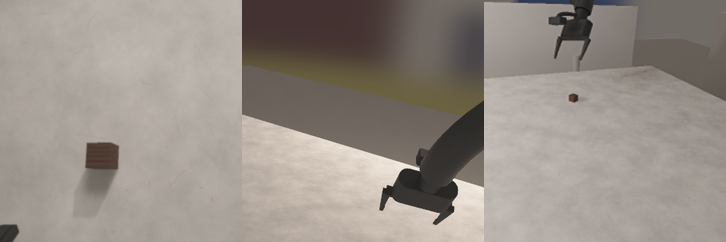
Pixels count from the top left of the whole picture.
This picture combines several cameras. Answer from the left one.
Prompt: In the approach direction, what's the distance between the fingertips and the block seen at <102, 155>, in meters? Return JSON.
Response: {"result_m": 0.114}

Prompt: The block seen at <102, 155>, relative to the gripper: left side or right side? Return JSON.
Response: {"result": "left"}

